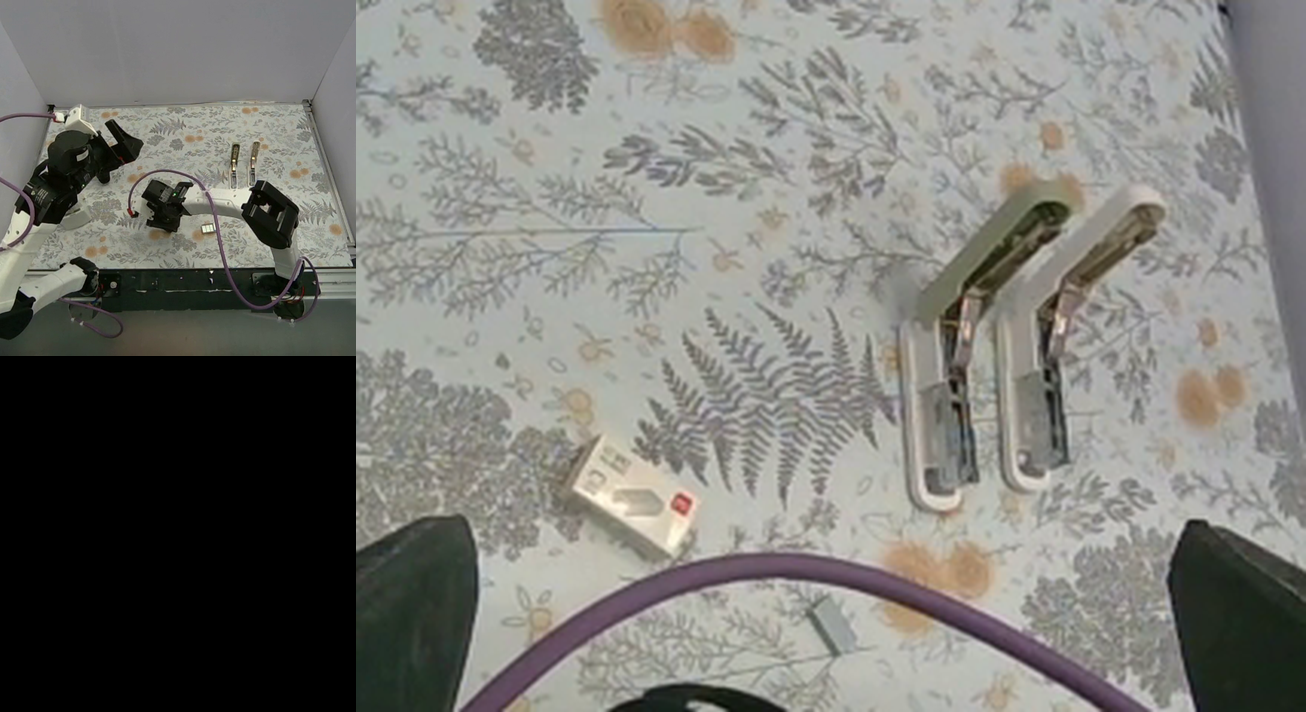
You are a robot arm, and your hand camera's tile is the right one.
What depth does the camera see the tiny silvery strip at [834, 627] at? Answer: 0.566 meters.
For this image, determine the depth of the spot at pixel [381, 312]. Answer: 0.485 meters.
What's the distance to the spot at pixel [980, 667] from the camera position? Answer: 0.614 meters.
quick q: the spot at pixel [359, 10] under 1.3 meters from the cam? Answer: Yes.
